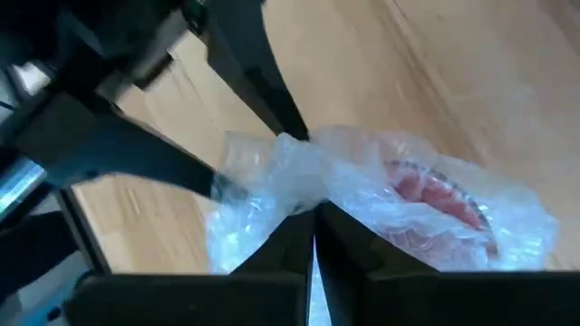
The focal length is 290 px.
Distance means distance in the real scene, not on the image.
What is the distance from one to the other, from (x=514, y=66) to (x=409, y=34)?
0.08 meters

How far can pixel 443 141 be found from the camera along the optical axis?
214mm

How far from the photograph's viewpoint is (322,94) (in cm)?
22.8

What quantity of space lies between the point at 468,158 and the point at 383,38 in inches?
4.32

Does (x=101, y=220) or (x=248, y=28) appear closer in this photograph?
(x=248, y=28)

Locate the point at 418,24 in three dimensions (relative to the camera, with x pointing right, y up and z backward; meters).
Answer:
(0.098, 0.106, -0.222)

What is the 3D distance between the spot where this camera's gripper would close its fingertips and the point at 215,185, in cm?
4.1

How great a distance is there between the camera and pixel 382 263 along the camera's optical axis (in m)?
0.06

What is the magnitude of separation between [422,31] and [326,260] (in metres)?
0.21

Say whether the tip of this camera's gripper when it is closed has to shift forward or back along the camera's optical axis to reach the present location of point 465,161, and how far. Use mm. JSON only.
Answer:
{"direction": "forward", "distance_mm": 102}

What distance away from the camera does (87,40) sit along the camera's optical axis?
95mm

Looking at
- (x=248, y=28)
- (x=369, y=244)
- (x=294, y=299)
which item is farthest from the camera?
(x=248, y=28)

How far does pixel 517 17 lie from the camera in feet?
0.70

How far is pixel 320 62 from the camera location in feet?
0.75

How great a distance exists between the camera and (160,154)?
0.340ft

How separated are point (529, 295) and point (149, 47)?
129 millimetres

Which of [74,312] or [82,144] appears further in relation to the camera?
[82,144]

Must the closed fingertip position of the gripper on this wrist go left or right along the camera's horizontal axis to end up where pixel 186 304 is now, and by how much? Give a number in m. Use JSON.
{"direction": "left", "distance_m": 0.023}

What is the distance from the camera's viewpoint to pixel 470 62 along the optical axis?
0.22 metres

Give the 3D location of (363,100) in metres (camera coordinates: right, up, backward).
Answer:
(0.056, 0.048, -0.223)

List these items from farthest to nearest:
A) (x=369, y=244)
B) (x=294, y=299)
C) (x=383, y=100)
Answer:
(x=383, y=100)
(x=369, y=244)
(x=294, y=299)

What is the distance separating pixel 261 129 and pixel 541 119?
20.4cm

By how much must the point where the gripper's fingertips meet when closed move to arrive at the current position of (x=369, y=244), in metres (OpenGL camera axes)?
(0.008, -0.001, 0.039)

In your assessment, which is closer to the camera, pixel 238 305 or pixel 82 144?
pixel 238 305

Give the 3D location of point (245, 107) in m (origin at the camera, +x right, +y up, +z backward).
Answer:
(-0.036, 0.046, -0.236)

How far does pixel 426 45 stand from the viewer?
0.22 m

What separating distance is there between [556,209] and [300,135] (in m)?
0.20
